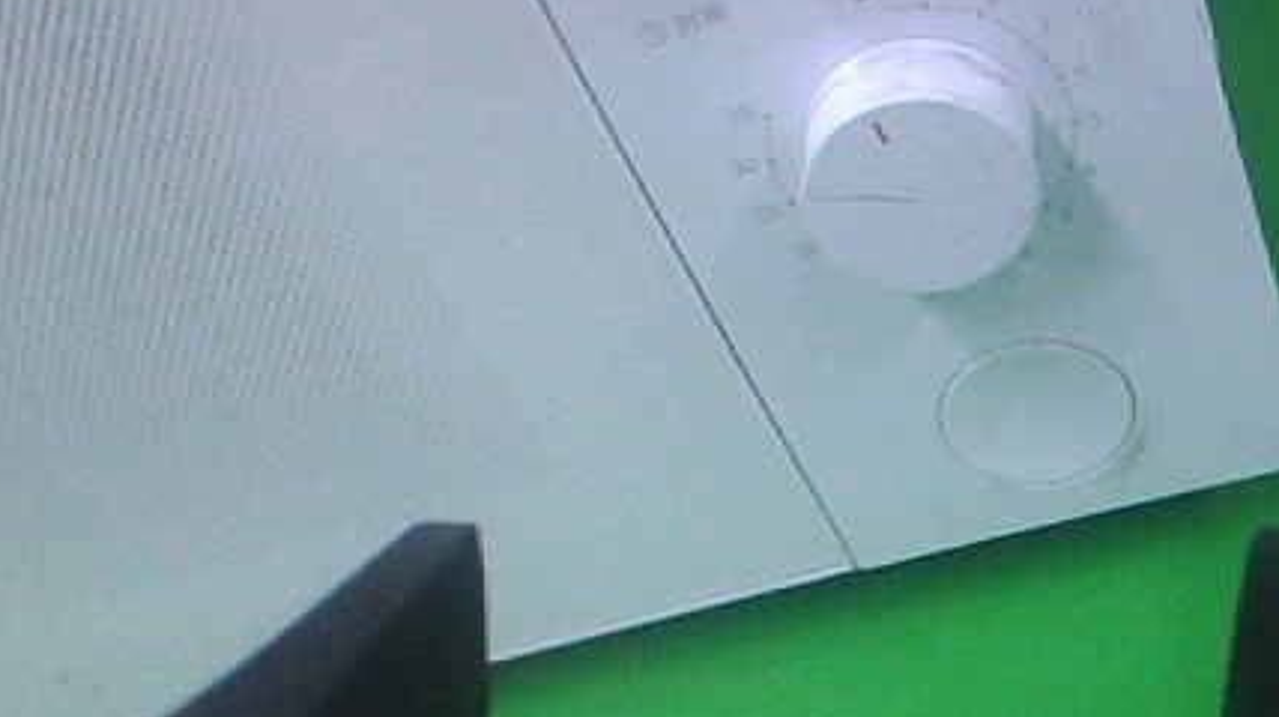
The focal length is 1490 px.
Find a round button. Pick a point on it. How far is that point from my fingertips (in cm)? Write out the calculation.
Where the fingertips would meet: at (862, 634), depth ≈ 12.0 cm
Round button: at (1041, 413), depth ≈ 26.5 cm
Forward = object depth − fingertip depth = 26.5 − 12.0 = 14.5 cm
Right of the fingertips ≈ 3.2 cm
Down from the fingertips ≈ -0.1 cm
Total distance = √(forward² + right² + down²) = √(14.5² + 3.2² + (-0.1)²) = 14.8 cm
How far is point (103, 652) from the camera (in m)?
0.308
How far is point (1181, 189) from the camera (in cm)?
23.9
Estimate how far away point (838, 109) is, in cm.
21.9
